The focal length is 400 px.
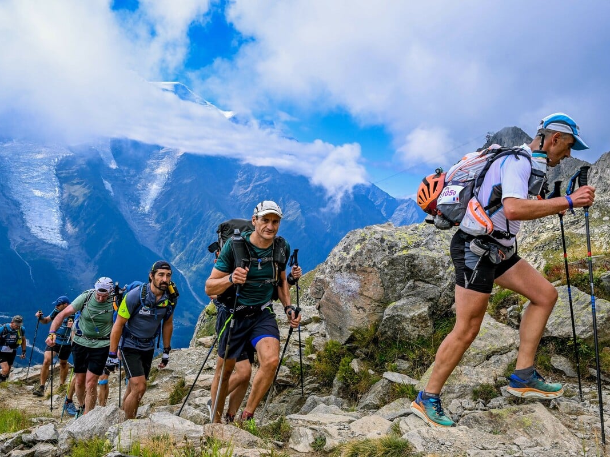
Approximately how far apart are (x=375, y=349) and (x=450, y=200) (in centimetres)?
491

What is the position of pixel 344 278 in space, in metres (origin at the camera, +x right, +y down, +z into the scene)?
(0.94, 1.20, 9.56)

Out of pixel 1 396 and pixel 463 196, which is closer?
pixel 463 196

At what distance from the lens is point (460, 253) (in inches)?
188

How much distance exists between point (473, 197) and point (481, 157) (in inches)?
22.1

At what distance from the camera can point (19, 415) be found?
8.69 metres

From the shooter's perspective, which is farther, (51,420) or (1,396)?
(1,396)

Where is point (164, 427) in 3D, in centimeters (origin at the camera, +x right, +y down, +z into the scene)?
(-167, 237, 468)

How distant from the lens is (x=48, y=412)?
1283cm

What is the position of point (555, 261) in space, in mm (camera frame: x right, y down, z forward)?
(6296, 844, 10159)

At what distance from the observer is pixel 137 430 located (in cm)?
465

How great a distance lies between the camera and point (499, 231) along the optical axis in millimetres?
4526

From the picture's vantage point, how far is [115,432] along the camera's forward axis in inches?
187

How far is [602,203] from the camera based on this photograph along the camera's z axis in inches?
1710

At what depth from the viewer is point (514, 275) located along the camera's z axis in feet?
16.1

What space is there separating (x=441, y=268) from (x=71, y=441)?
7582 millimetres

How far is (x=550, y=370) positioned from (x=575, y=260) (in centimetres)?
427

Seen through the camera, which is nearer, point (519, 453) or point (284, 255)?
point (519, 453)

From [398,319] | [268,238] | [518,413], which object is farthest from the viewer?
[398,319]

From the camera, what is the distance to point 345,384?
27.2 feet

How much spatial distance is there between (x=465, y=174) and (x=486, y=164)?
11.3 inches

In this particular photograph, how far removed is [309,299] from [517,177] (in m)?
17.7

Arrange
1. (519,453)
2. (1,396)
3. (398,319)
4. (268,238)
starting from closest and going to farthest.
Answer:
1. (519,453)
2. (268,238)
3. (398,319)
4. (1,396)
